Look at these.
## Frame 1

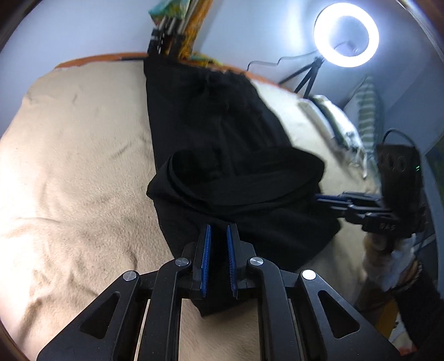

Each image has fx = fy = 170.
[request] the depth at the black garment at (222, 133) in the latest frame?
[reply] Maybe 19.5 centimetres.
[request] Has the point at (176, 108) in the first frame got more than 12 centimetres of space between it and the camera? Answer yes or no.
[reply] Yes
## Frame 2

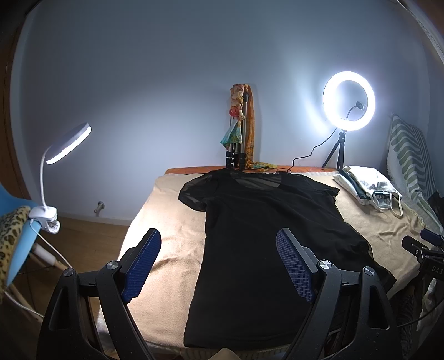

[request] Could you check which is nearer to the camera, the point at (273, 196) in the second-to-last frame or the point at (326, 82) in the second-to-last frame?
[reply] The point at (273, 196) in the second-to-last frame is the nearer one.
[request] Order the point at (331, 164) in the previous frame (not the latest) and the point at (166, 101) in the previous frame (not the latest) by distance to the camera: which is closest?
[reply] The point at (166, 101) in the previous frame (not the latest), I think.
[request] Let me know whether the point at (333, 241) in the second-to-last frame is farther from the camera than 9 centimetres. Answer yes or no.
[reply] Yes
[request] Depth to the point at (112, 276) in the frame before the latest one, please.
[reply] Close to 9.0 centimetres.
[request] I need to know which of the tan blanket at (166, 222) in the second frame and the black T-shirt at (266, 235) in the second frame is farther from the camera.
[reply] The tan blanket is further.
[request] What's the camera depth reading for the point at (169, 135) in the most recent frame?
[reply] The camera is 64.1 centimetres from the point at (169, 135) in the most recent frame.
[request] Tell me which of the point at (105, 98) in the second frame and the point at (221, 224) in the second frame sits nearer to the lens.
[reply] Closer: the point at (221, 224) in the second frame
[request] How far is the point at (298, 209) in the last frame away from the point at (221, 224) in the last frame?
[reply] Close to 20.6 centimetres.
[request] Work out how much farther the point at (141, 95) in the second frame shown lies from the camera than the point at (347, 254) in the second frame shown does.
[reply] The point at (141, 95) in the second frame shown is farther by 30.7 centimetres.
